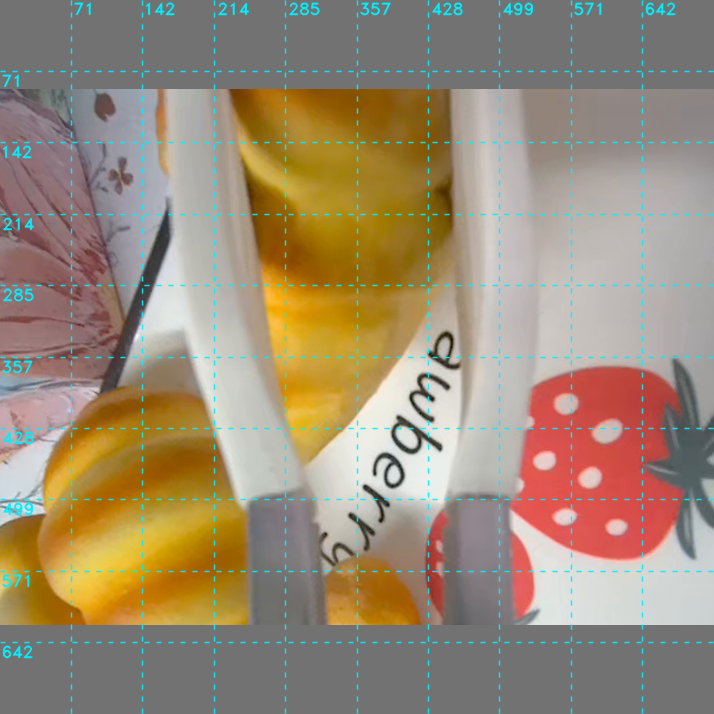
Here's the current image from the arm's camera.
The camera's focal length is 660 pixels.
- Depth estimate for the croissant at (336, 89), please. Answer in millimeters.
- 106 mm
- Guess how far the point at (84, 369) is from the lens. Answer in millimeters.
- 235 mm
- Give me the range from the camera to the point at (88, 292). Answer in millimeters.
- 249 mm
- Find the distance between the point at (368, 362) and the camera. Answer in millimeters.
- 129 mm
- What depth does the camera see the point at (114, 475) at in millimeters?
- 177 mm
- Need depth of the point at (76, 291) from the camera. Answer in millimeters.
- 244 mm
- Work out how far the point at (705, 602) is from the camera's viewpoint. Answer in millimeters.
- 147 mm
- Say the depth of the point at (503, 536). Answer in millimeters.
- 66 mm
